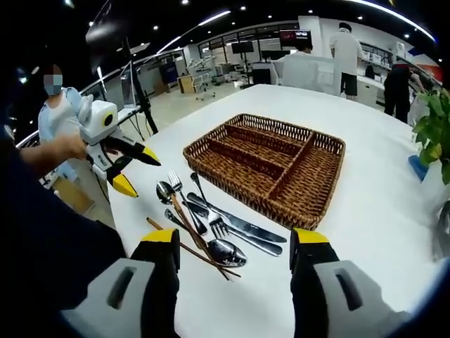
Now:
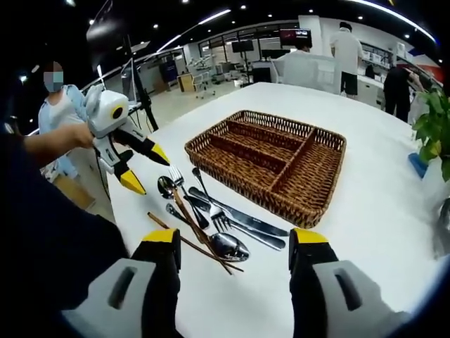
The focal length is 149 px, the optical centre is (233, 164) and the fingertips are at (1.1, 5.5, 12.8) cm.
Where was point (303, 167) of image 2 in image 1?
[301, 173]
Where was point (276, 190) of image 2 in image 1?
[274, 196]
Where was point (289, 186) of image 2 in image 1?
[287, 191]
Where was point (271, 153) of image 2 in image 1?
[270, 158]
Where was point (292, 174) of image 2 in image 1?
[291, 180]
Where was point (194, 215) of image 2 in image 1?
[192, 221]
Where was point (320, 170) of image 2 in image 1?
[318, 175]
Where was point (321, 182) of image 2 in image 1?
[320, 188]
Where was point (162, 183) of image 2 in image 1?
[161, 188]
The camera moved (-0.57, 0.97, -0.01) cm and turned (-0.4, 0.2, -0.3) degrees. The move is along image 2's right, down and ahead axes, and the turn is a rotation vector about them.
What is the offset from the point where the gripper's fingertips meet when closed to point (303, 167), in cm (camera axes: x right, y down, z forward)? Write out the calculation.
In image 1: (301, 173)
Lens distortion: small
Corrected for the turn = (301, 173) rotated by (0.4, -0.2, 0.3) degrees = (300, 172)
Parallax in y = 172 - 167 = 5 px, too small to triangulate
Depth by eye ≈ 30.8 cm
Right of the camera ≈ 15.7 cm
Down from the camera ≈ 0.9 cm
Offset = (right, down, depth) - fingertips = (15.7, 0.9, 30.8) - (1.1, 5.5, 12.8) = (14.6, -4.6, 18.0) cm
Would the fingertips close on that exact spot? no
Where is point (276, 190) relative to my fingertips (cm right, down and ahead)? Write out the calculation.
In image 1: (274, 196)
Lens distortion: small
Corrected for the turn = (274, 196) rotated by (0.4, -0.2, 0.3) degrees = (273, 195)
Parallax in y = 195 - 190 = 5 px, too small to triangulate
Depth by eye ≈ 25.8 cm
Right of the camera ≈ 7.9 cm
Down from the camera ≈ 4.8 cm
Offset = (right, down, depth) - fingertips = (7.9, 4.8, 25.8) - (1.1, 5.5, 12.8) = (6.8, -0.7, 13.0) cm
Would the fingertips close on that exact spot? no
